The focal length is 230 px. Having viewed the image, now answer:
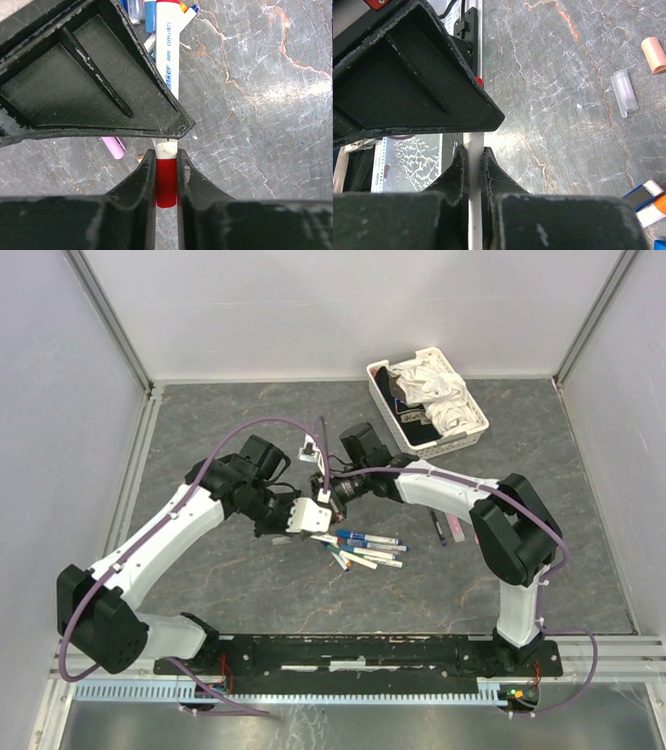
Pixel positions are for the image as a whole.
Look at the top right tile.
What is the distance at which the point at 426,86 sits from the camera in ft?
0.33

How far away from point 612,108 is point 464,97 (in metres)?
0.17

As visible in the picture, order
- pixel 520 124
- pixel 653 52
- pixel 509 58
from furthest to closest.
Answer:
pixel 509 58 → pixel 520 124 → pixel 653 52

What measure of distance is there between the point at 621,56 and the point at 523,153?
0.504 ft

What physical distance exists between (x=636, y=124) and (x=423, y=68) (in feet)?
0.65

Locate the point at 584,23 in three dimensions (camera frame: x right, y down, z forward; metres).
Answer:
(0.097, -0.117, 0.268)

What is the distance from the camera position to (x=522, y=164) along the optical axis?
30.2 centimetres

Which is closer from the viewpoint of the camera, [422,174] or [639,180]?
[639,180]

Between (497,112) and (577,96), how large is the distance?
154 millimetres

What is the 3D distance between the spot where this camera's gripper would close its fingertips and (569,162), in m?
0.14

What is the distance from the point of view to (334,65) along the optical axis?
0.07 meters

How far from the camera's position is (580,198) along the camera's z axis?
0.04 meters

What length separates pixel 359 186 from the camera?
90.6 centimetres

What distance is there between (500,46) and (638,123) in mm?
233

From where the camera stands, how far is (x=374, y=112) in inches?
3.50

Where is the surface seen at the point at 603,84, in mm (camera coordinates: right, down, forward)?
(107, -42, 243)

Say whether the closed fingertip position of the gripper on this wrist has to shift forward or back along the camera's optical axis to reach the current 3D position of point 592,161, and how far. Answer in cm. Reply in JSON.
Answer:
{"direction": "forward", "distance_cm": 9.0}

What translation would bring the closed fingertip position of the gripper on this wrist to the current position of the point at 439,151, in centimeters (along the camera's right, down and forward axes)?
(-10.7, 3.6, 30.0)

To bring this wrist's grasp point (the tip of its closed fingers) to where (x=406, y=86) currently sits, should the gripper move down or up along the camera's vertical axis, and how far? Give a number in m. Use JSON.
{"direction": "up", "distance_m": 0.035}

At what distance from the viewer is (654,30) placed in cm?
21.8

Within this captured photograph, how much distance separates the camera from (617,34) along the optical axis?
24.0 cm

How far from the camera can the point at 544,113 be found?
0.946 feet

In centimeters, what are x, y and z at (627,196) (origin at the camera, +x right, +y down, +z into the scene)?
(10.9, 6.1, 20.2)

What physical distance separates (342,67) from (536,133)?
0.798ft

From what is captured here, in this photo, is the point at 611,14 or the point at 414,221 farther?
the point at 611,14

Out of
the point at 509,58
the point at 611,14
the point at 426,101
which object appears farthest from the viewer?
the point at 509,58

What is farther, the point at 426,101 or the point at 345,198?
the point at 426,101
